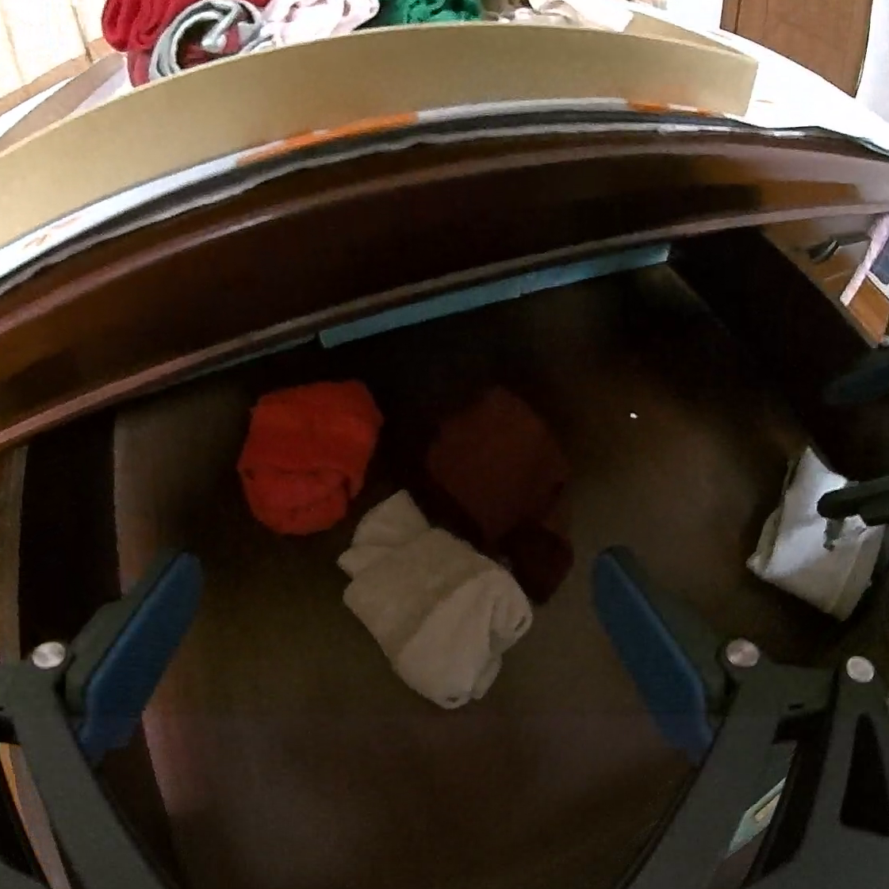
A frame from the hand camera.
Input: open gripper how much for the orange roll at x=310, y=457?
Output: 2.3 inches
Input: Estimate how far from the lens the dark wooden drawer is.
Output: 6.0 inches
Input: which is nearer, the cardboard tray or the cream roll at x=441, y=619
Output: the cardboard tray
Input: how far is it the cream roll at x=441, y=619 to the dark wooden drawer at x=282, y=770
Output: 3.7 inches
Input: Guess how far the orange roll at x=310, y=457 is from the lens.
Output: 8.0 inches
